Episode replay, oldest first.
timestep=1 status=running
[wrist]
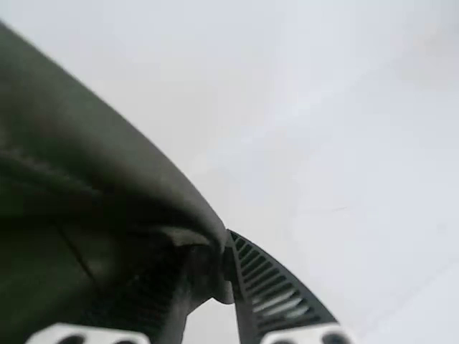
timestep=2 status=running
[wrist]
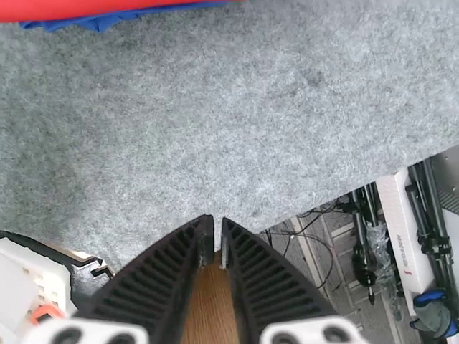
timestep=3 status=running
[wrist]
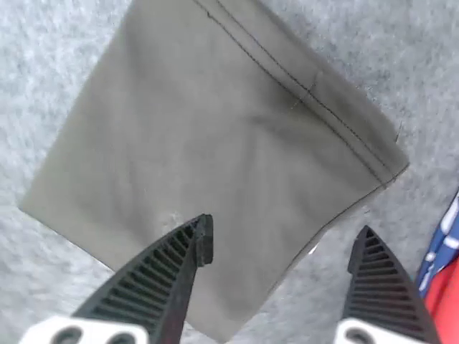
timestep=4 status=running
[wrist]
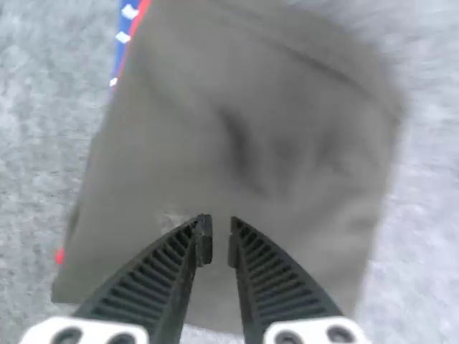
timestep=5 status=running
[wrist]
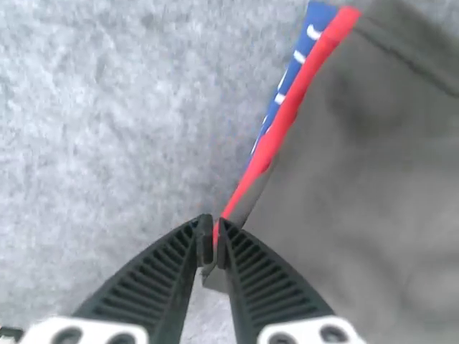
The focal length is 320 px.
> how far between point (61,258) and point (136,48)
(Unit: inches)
Somewhere around 6.3 inches.
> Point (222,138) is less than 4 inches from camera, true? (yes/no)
no
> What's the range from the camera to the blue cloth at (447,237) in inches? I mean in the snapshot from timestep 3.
The depth is 8.0 inches.
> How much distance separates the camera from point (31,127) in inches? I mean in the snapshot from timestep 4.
It's roughly 7.4 inches from the lens.
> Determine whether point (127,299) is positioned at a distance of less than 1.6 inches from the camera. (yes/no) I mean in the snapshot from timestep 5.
no
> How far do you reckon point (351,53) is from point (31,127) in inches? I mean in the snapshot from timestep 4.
Roughly 7.9 inches.
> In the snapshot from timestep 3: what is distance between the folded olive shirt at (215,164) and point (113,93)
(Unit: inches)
About 2.9 inches apart.
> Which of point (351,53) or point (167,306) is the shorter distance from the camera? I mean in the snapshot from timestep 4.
Closer: point (167,306)
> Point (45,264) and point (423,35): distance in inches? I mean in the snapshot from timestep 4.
Roughly 11.4 inches.
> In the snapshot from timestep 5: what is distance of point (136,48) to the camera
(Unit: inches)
7.4 inches, roughly.
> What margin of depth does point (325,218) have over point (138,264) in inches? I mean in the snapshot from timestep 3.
Point (325,218) sits 4.5 inches further back.
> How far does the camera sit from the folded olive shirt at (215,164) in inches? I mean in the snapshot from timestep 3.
The camera is 8.0 inches from the folded olive shirt at (215,164).
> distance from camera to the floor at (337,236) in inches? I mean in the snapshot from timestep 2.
The depth is 46.2 inches.
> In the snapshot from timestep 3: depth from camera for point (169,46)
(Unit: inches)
7.3 inches, roughly.
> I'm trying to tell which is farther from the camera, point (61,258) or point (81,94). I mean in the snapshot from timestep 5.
Point (61,258), I'd say.
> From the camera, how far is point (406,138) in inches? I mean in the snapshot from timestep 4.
It's 9.3 inches away.
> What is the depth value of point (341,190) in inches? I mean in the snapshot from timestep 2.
Approximately 10.9 inches.
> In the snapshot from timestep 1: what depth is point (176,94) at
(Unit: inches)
15.4 inches.
